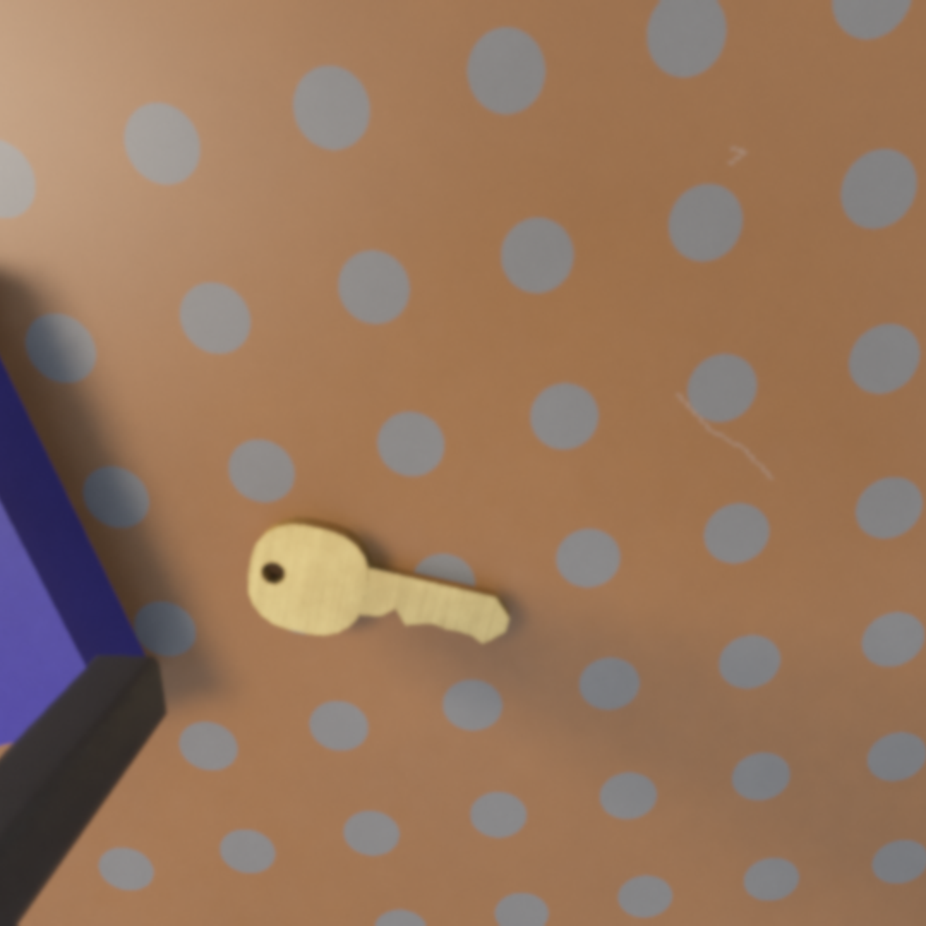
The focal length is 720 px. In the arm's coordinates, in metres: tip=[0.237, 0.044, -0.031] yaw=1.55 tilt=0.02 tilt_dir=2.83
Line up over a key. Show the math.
Key: at (357, 585)
Spot straight below the gripper: (567, 580)
Offset right in the image ≈ -0.034 m
Offset up in the image ≈ -0.001 m
Image right, in the arm's axes = (cos(yaw), sin(yaw)) = (cos(1.55), sin(1.55)) = (0.021, 1.000)
Image up, in the arm's axes = (-sin(yaw), cos(yaw)) = (-1.000, 0.021)
Move = offset right × image right + offset up × image up = -0.034 × (0.021, 1.000) + (-0.001) × (-1.000, 0.021) = (0.000, -0.034) m
New position = tip + move = (0.237, 0.044) + (0.000, -0.034) = (0.237, 0.010) m
Length of the move = √(0.000² + (-0.034)²) = 0.034 m
Already lined up (within 0.02 m)? 0.034 ≥ 0.02, so no
